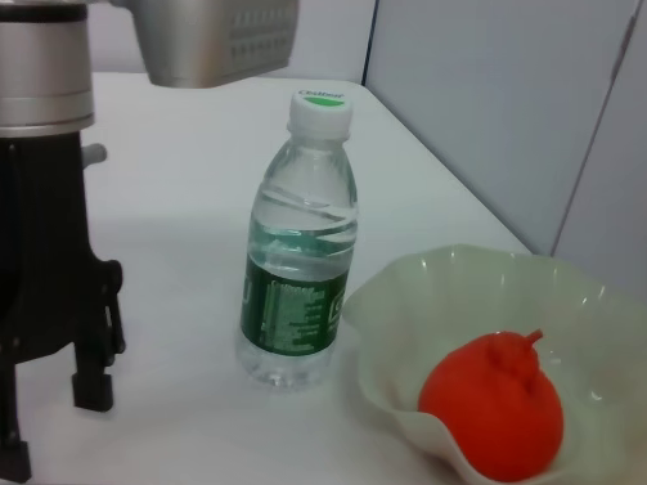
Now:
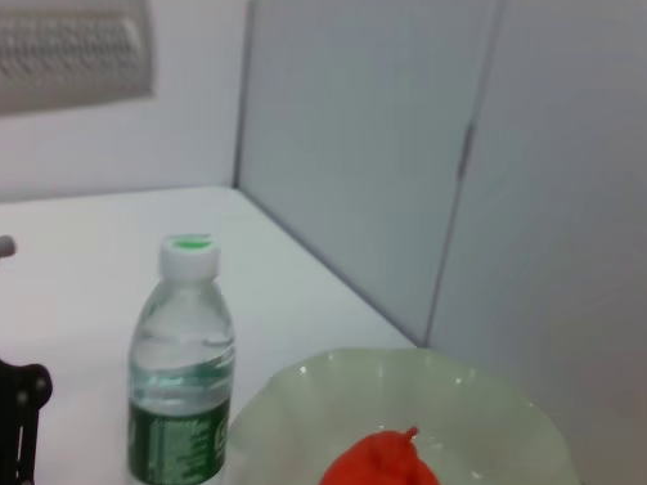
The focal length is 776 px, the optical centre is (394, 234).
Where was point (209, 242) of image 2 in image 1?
[342, 102]
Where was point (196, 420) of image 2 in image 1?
[312, 287]
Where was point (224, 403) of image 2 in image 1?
[341, 276]
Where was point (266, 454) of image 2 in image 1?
[378, 337]
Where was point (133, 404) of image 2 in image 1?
[251, 262]
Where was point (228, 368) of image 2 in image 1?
[348, 243]
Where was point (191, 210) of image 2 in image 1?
hidden
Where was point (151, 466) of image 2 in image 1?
[263, 327]
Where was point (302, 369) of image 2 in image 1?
[422, 262]
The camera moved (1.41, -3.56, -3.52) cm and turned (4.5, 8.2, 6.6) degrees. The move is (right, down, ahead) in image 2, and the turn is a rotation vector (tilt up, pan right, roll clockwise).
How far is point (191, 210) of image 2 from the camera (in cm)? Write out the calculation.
Match in image 1: hidden, so can't triangulate
Depth: about 90.3 cm
